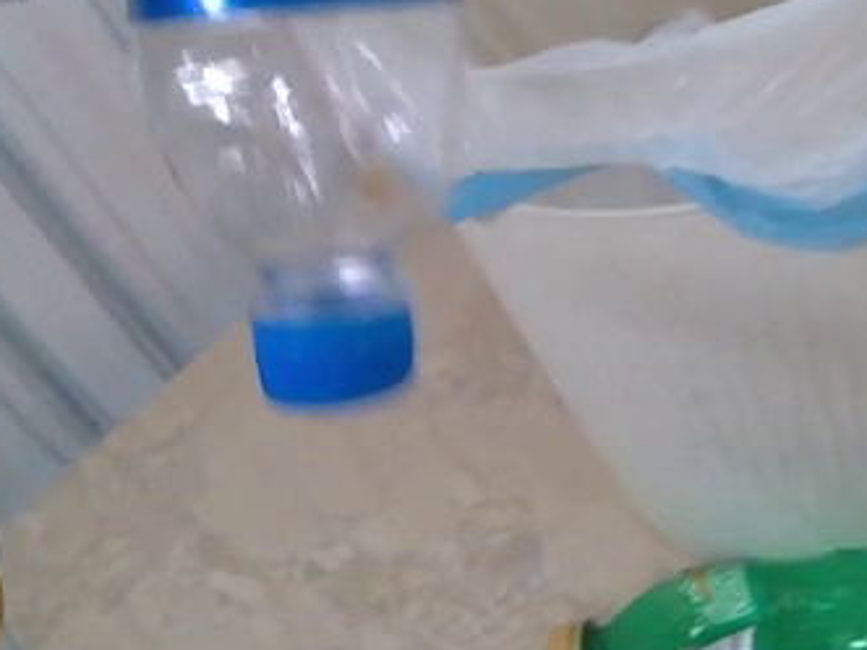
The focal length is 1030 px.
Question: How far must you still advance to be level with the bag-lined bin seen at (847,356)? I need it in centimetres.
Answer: About 20.5 centimetres.

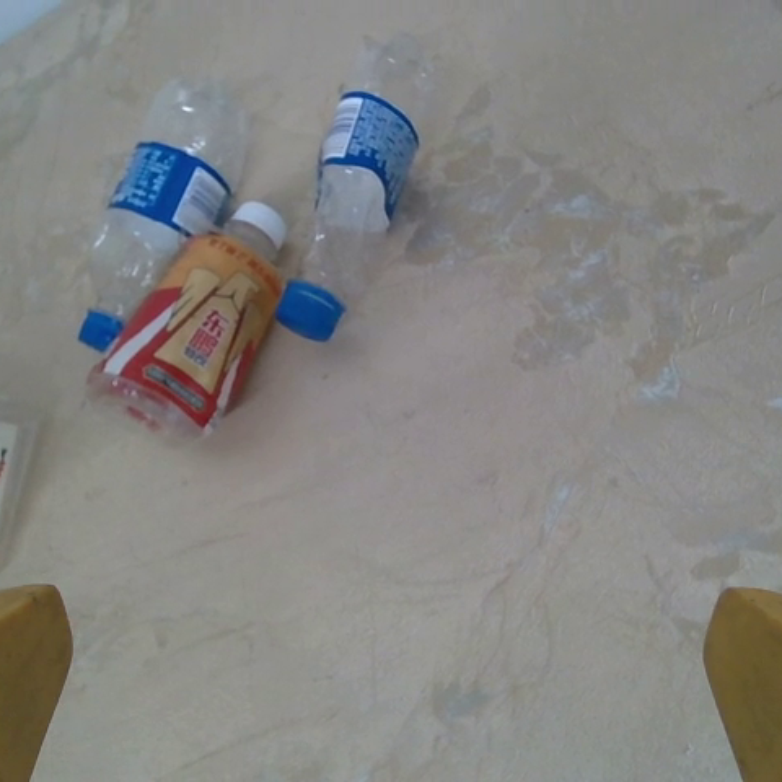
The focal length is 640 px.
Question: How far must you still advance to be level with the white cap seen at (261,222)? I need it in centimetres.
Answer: About 27.5 centimetres.

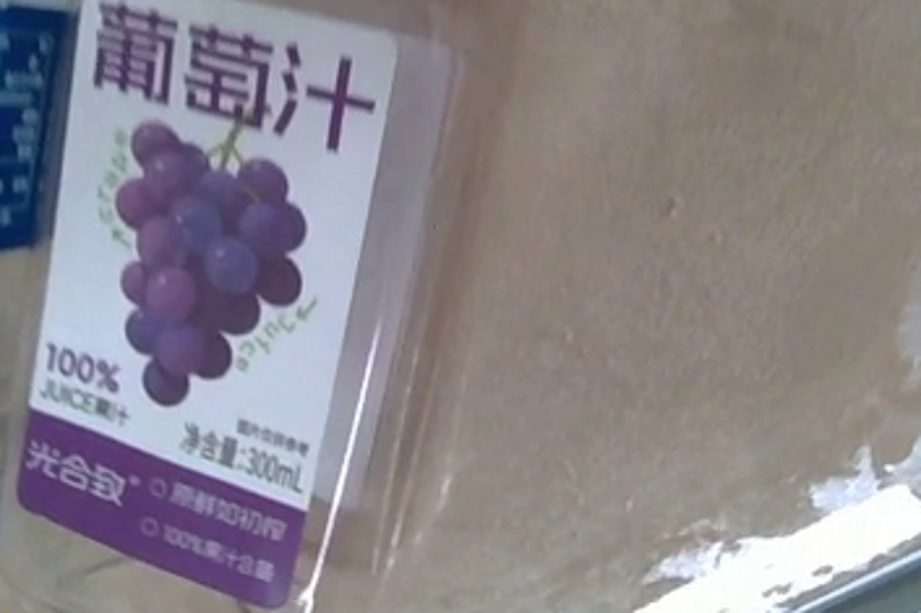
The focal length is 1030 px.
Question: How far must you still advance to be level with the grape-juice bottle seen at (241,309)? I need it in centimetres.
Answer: About 6.3 centimetres.

